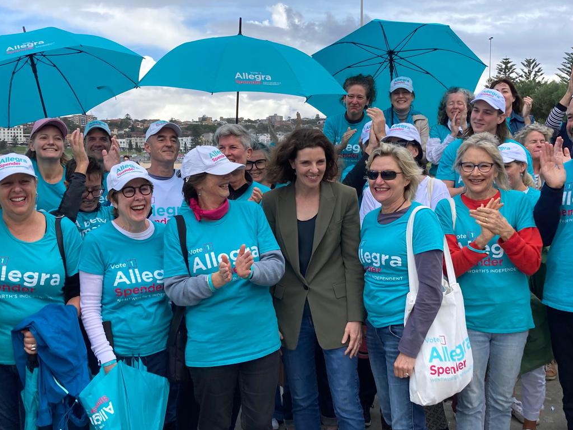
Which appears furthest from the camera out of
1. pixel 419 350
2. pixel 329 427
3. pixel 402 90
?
pixel 402 90

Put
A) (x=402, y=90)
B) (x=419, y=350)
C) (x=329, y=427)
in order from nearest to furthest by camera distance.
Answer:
1. (x=419, y=350)
2. (x=329, y=427)
3. (x=402, y=90)

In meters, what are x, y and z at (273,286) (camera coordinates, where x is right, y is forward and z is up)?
(-0.09, 3.39, -0.47)

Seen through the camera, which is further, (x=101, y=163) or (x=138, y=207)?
(x=101, y=163)

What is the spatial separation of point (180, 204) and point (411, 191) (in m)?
1.83

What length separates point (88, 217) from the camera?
3800 millimetres

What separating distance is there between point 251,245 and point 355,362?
3.37 feet

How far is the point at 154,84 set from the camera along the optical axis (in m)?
4.25

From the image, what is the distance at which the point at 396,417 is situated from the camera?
9.95 feet

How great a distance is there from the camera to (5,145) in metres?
4.58

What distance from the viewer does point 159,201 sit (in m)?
3.98

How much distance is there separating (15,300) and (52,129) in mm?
1645

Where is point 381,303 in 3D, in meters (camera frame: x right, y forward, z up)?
(0.56, 3.02, -0.52)

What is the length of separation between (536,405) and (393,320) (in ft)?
5.79

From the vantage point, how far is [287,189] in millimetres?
3486

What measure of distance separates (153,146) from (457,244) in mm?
2439

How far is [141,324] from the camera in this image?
310 cm

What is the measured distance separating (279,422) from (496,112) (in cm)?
320

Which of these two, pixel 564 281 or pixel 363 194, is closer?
pixel 564 281

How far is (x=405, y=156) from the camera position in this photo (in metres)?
3.10

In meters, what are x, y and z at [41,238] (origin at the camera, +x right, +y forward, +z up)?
(-1.48, 3.08, -0.14)

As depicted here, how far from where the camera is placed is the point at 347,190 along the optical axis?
133 inches

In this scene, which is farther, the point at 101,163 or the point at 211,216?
the point at 101,163
